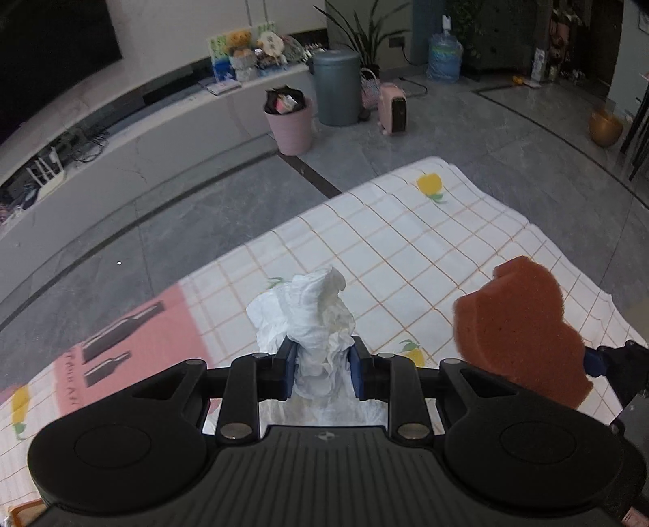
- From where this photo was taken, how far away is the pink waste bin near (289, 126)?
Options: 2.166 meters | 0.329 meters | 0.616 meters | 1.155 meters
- 1.155 meters
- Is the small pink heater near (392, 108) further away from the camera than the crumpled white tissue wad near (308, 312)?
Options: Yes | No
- Yes
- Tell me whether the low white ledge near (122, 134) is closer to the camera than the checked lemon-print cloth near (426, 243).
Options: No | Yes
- No
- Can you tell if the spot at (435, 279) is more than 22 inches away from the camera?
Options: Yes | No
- No
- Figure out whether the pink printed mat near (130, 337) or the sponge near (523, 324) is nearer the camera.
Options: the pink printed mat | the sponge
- the sponge
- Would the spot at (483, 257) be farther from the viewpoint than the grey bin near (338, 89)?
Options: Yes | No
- No
